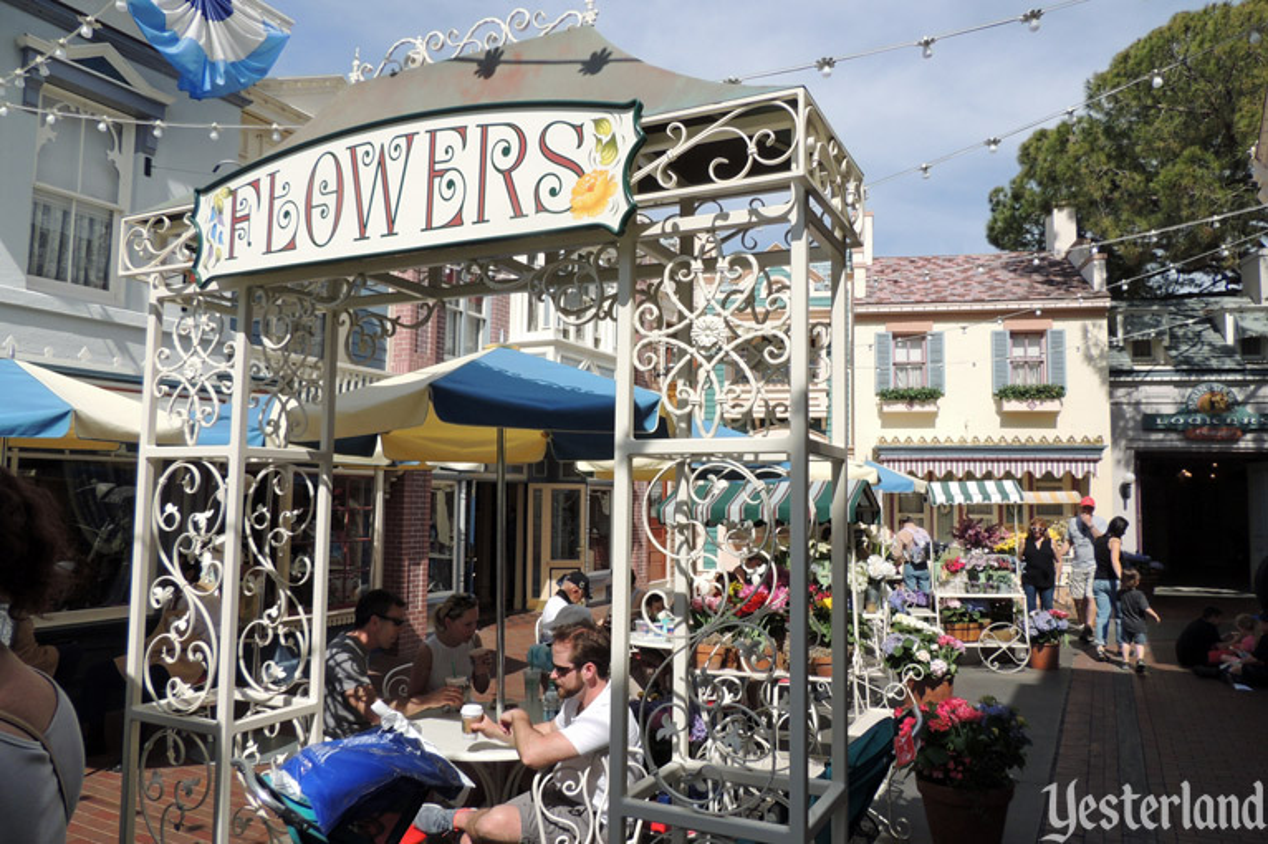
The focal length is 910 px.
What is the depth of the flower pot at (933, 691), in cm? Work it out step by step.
Endpoints: (910, 693), (953, 689)
Physical size ≈ 34.2 cm
Size in the image = √((953 - 910)² + (693 - 689)²) = 43 px
Depth = focal length × physical size / size in the image = 910 × 34.2 / 43 = 723.8 cm
